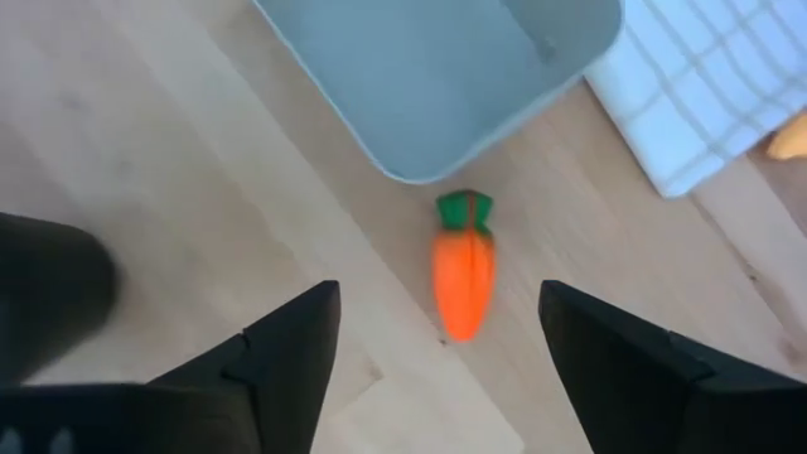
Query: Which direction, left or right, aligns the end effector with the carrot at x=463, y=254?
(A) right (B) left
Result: (A)
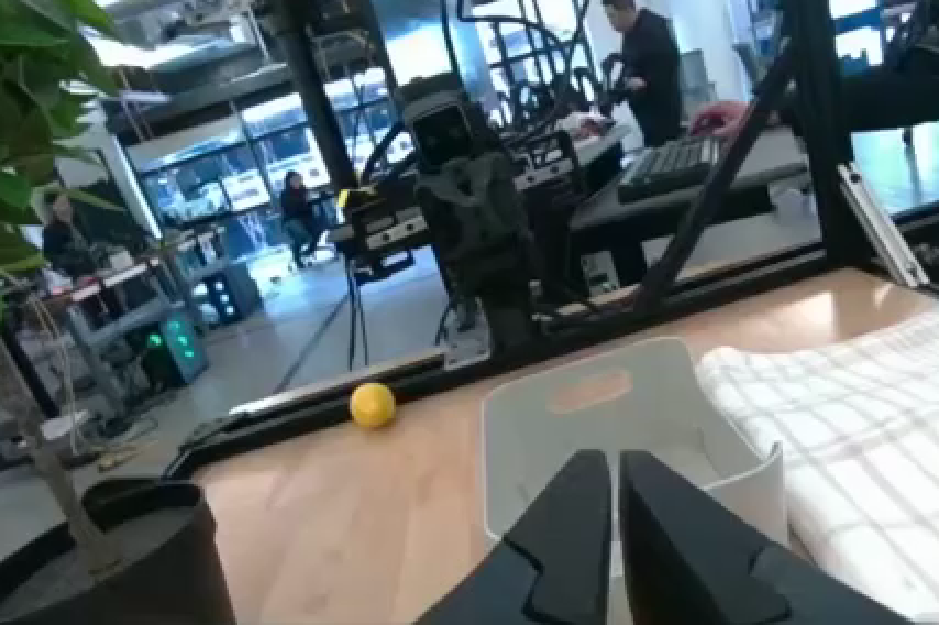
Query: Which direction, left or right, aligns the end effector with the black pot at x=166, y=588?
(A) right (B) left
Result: (B)
